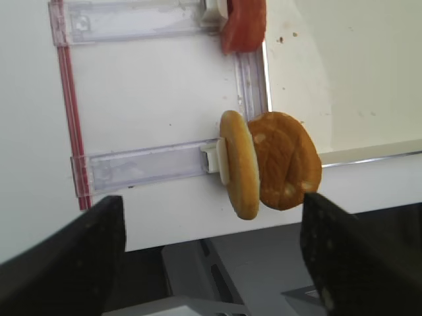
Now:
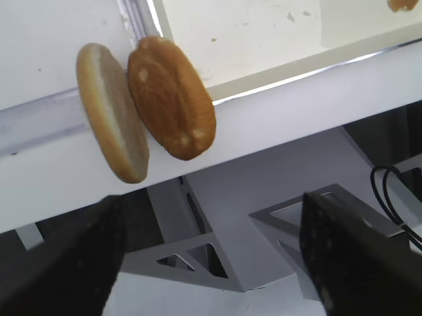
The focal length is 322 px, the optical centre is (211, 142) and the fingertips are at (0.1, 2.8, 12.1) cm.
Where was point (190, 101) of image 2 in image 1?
[306, 160]
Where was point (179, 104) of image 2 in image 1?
[293, 161]
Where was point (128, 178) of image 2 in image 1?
[249, 213]
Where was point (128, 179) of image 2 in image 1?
[247, 214]
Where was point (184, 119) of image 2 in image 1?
[296, 173]
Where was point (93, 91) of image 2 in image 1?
[246, 140]
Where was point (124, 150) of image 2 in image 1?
[257, 187]
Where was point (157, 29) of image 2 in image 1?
[269, 107]
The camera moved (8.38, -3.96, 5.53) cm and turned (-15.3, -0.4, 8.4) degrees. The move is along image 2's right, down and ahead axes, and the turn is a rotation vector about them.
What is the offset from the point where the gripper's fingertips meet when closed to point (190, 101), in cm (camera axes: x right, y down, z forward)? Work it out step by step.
Same point in image 1: (306, 160)
Lens distortion: small
Without the rotation = (306, 160) rotated by (15.3, 0.4, -8.4) degrees = (306, 58)
Shift in x = 306 - 190 = 116 px
Pixels from centre = 306 - 211 = 95 px
Depth = (focal length * move right - pixels from centre * move ahead) / shift = (322 * 8.38 - 95 * 5.53) / 116 = (2698.36 - 525.35) / 116 = 2173.01 / 116 = 18.7 cm
Right of the camera = (x - centre x) * depth / focal length = (190 - 211) * 18.7 / 322 = -1.2 cm
Down from the camera = (y - centre y) * depth / focal length = (101 - 142) * 18.7 / 322 = -2.4 cm
From the fingertips = (right, down, depth) - fingertips = (-1.2, -2.4, 18.7) - (0.1, 2.8, 12.1) = (-1.3, -5.2, 6.6) cm
Between the fingers? no
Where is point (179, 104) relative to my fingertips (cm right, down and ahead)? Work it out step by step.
Same point in image 1: (293, 161)
Lens distortion: small
Without the rotation = (293, 161) rotated by (15.3, 0.4, -8.4) degrees = (293, 61)
Shift in x = 293 - 179 = 114 px
Pixels from centre = 293 - 211 = 82 px
Depth = (focal length * move right - pixels from centre * move ahead) / shift = (322 * 8.38 - 82 * 5.53) / 114 = (2698.36 - 453.46) / 114 = 2244.9 / 114 = 19.7 cm
Right of the camera = (x - centre x) * depth / focal length = (179 - 211) * 19.7 / 322 = -2.0 cm
Down from the camera = (y - centre y) * depth / focal length = (104 - 142) * 19.7 / 322 = -2.3 cm
From the fingertips = (right, down, depth) - fingertips = (-2.0, -2.3, 19.7) - (0.1, 2.8, 12.1) = (-2.1, -5.1, 7.6) cm
Between the fingers? no
